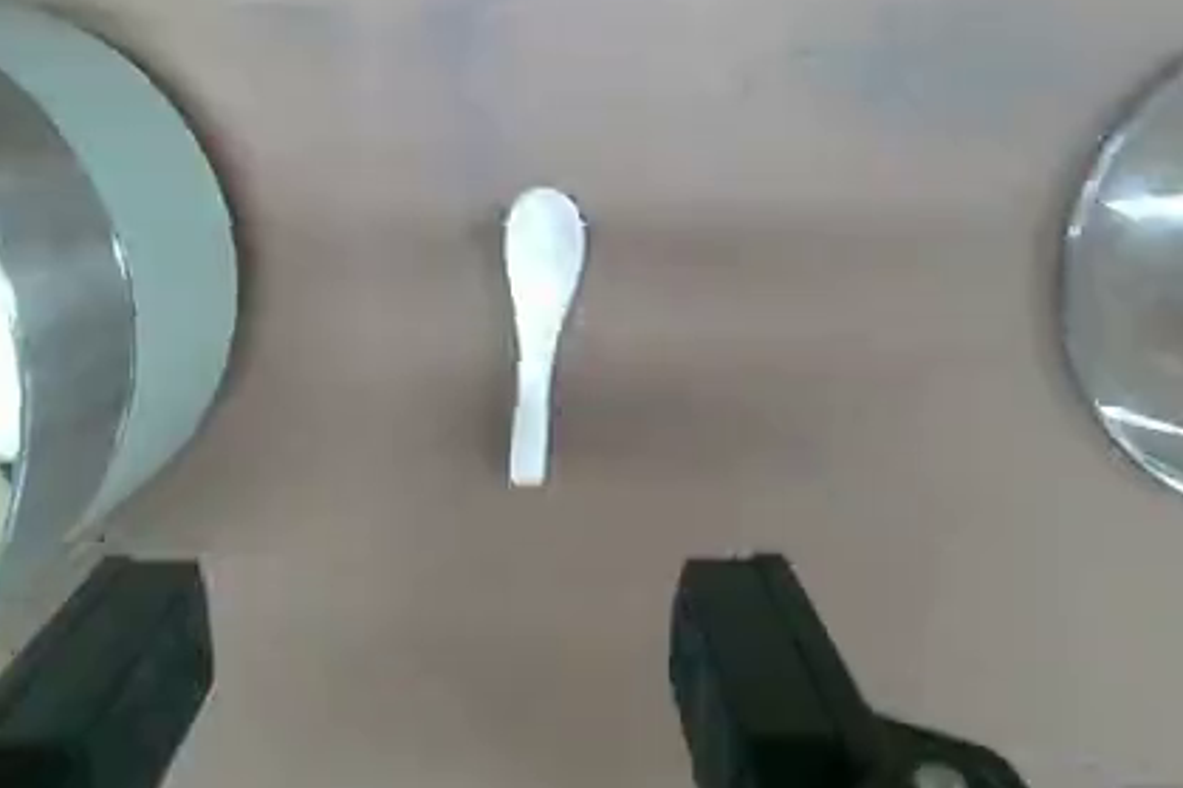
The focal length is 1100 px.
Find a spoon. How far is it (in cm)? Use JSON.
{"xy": [537, 329], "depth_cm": 51.0}
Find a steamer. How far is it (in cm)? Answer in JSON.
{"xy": [142, 312], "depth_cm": 39.3}
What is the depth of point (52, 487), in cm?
34.4
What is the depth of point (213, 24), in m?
0.508
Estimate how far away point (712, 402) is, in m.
0.524
